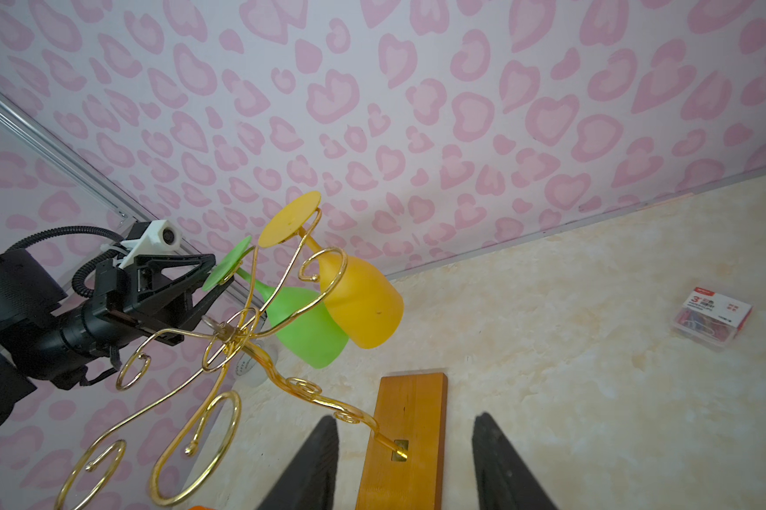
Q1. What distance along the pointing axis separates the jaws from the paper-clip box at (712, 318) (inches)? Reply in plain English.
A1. Along where the gripper points, the separation between its tips and the paper-clip box at (712, 318) is 8.1 inches.

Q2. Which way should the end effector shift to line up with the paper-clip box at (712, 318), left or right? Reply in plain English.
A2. To line up with the paper-clip box at (712, 318), the gripper must shift right.

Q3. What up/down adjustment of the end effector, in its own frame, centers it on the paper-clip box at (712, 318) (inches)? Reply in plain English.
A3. For the arm to point straight at the paper-clip box at (712, 318), its up/down shift in the end effector's frame is 4.5 inches down.

